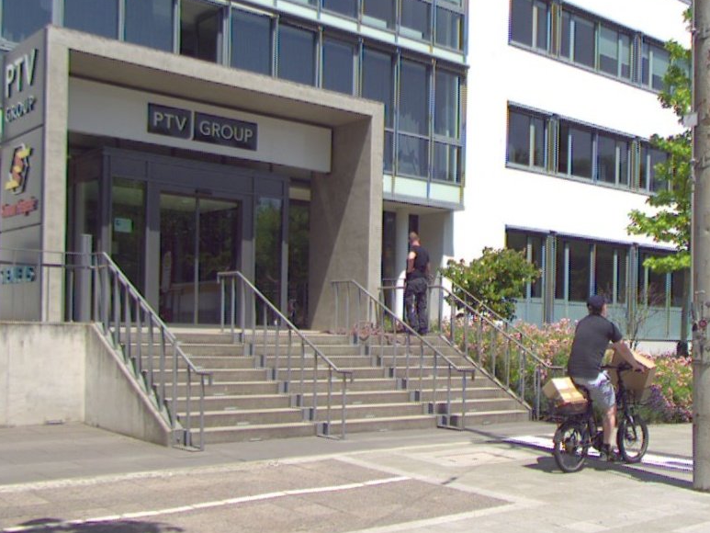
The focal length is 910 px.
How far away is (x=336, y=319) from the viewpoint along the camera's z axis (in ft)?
59.6

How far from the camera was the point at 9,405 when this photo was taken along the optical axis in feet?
38.2

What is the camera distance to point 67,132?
16.1m

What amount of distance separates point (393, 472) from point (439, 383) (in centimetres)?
548

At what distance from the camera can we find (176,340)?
412 inches

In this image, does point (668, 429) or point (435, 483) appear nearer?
point (435, 483)

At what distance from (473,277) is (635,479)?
910cm

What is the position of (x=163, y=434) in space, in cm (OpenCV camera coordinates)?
(-220, 186, 1045)

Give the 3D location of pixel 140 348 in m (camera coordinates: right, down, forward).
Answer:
(-2.63, 0.98, 11.27)

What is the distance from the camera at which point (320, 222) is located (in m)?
18.7

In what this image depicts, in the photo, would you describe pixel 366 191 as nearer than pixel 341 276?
No

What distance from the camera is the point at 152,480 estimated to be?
8.21 m

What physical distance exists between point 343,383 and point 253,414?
1985 mm

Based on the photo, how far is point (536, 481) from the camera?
8468mm

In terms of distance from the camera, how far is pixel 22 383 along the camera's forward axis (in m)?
11.8

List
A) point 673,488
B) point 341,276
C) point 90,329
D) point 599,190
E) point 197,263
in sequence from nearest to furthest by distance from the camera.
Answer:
point 673,488, point 90,329, point 341,276, point 197,263, point 599,190

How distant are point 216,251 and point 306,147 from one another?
3.20m

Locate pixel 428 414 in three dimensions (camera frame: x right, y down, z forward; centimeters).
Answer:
(105, 203, 1281)

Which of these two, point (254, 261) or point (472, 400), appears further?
point (254, 261)

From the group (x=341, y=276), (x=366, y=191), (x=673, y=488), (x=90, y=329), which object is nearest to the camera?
(x=673, y=488)

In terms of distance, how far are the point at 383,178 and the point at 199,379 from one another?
706 cm

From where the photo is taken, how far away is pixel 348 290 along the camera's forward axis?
58.7 ft

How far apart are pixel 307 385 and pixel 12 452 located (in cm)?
434
